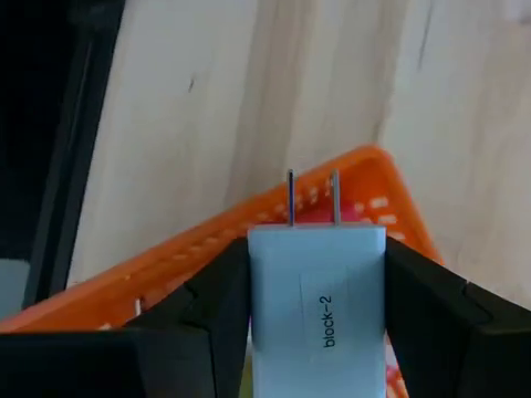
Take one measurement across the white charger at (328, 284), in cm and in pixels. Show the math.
Physical size: about 3.3 cm
Endpoints: (251, 284), (383, 284)
Apparent size = 383 - 251 = 132 px
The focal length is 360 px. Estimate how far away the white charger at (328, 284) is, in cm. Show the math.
Distance from the camera = focal length * physical size / apparent size = 360 * 3.3 / 132 = 9.0 cm
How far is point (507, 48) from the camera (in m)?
0.17
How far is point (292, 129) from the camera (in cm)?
17.7
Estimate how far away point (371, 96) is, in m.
0.18
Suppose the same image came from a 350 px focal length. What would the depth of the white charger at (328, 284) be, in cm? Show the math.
Distance from the camera = focal length * physical size / apparent size = 350 * 3.3 / 132 = 8.8 cm
